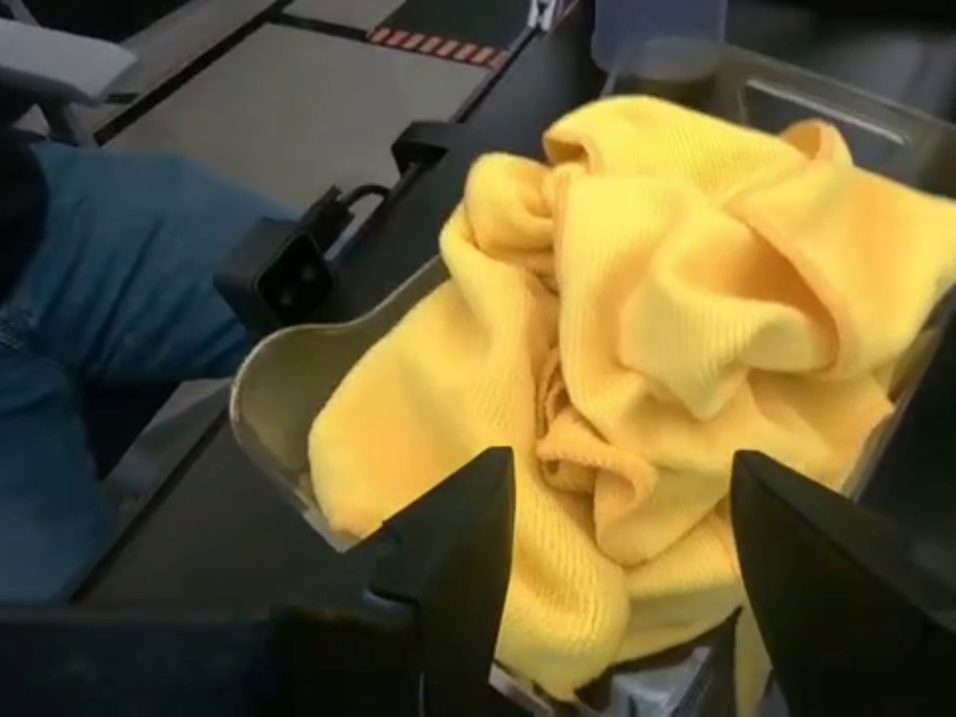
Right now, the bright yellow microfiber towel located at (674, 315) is 2.6 in from the gripper tips.
